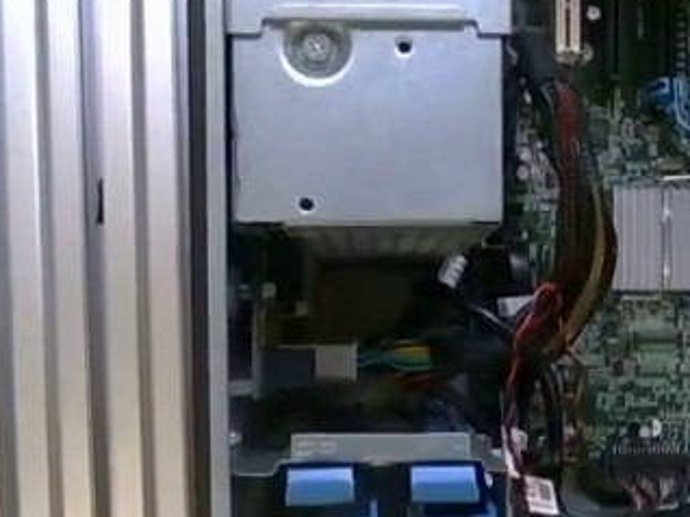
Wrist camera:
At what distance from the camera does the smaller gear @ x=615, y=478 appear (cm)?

Not in view.

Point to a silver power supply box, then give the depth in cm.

x=363, y=101, 20.4 cm

